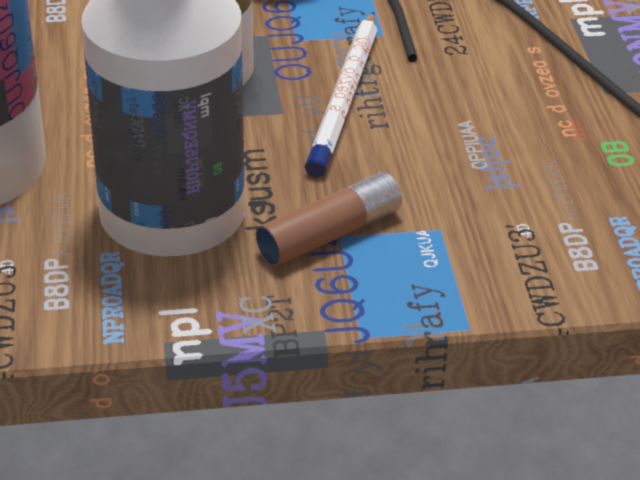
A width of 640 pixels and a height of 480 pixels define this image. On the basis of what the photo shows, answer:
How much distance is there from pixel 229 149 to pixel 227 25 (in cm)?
5.6

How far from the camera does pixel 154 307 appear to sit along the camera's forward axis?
649mm

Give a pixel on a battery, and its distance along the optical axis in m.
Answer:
(328,218), 0.670 m

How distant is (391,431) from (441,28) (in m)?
1.021

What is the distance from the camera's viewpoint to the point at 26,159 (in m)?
0.699

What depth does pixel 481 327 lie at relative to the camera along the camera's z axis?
0.643 m

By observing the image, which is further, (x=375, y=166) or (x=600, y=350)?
(x=375, y=166)

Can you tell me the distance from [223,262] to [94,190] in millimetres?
77

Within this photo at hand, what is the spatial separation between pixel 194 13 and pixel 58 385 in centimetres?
15.4

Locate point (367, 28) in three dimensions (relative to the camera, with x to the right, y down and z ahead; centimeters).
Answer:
(2.4, -10.6, 79.8)

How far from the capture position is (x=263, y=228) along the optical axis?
0.663 metres

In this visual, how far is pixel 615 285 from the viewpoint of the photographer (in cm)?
66.4

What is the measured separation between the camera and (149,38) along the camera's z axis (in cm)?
61.1

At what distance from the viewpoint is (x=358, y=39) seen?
2.592ft

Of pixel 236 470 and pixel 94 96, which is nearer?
pixel 94 96

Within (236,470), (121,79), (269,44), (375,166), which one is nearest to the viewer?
(121,79)

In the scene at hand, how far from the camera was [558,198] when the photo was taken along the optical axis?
0.709 m

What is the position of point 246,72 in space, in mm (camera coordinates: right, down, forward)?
(-36, -81, 773)
